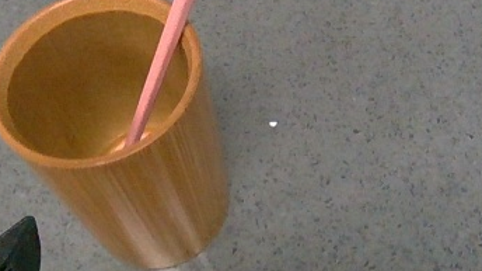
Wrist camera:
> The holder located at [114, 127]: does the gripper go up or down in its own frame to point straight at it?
The gripper should go down.
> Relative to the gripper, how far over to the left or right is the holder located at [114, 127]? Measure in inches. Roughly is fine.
It comes to 2 inches left.
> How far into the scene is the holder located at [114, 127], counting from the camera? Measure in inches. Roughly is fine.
Somewhere near 11 inches.
